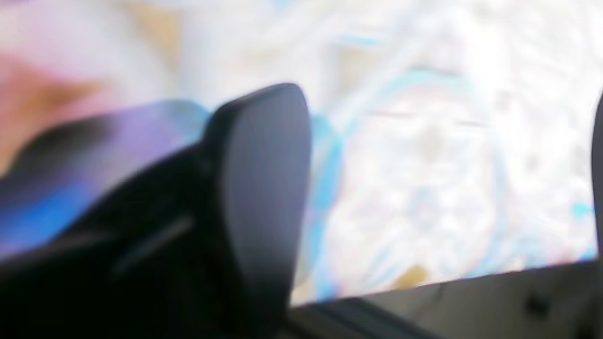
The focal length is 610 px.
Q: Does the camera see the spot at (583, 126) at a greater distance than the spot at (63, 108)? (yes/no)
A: yes
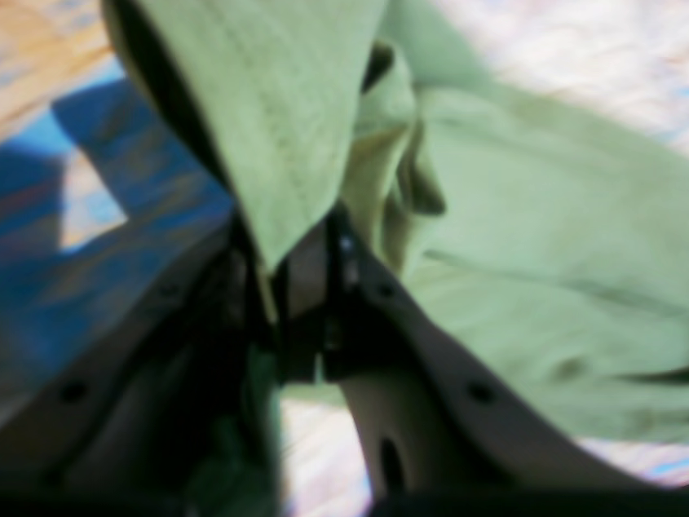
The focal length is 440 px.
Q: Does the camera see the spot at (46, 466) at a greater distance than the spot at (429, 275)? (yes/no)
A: no
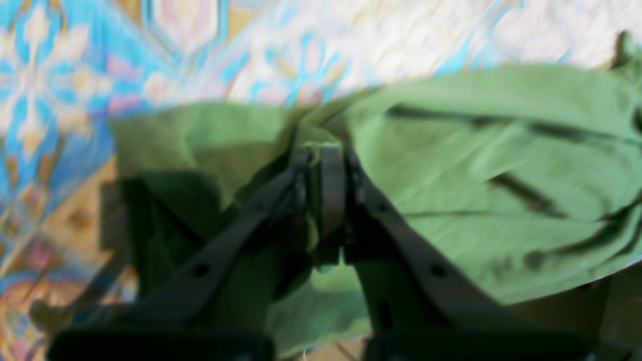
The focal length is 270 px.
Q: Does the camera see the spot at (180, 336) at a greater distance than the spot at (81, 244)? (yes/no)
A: no
